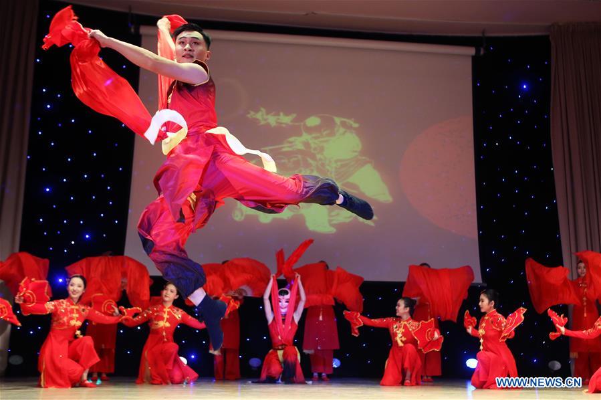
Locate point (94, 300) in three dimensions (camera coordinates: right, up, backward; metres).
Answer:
(-1.62, -0.79, -5.42)

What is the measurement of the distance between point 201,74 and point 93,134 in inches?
153

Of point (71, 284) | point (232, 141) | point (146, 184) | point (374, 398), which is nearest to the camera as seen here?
point (232, 141)

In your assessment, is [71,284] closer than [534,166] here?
Yes

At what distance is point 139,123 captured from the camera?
281 cm

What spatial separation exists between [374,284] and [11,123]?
3584 mm

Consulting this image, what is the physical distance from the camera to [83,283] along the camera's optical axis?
5.23 metres

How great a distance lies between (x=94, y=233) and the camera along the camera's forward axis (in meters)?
6.10

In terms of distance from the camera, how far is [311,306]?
595 cm

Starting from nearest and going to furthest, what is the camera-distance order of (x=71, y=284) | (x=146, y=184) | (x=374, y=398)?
(x=374, y=398)
(x=71, y=284)
(x=146, y=184)

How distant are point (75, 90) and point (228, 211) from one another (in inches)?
141

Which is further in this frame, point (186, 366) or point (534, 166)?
point (534, 166)

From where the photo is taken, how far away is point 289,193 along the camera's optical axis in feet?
9.02

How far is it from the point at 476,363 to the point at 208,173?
146 inches

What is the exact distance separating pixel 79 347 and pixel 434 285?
2.88 meters

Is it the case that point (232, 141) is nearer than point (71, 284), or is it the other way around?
point (232, 141)

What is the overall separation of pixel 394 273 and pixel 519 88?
90.7 inches

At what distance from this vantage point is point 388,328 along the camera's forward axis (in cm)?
637

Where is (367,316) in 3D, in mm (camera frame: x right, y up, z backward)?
(621, -1084, -6395)

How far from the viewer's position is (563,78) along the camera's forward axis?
6.78m

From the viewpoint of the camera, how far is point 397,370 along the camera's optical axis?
18.3ft

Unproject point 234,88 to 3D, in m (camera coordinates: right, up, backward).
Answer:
(-0.63, 1.06, -6.53)

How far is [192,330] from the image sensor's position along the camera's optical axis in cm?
620
